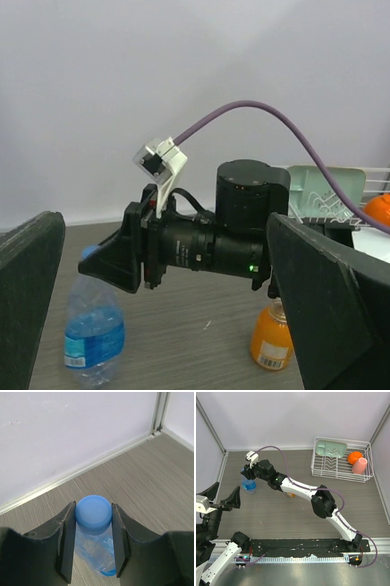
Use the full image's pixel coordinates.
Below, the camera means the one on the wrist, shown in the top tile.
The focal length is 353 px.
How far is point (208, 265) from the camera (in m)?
0.357
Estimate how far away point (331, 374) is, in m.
0.092
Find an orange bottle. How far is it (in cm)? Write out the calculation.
Location: (273, 335)
Opposite edges: (262, 310), (277, 371)
Span in the image = √((277 − 262)² + (371 − 310)²) = 63 px
Actual span ≈ 9.7 cm
Distance from the camera = focal length × actual span / span in the image = 353 × 9.7 / 63 = 54.4 cm
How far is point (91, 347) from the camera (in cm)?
45.5
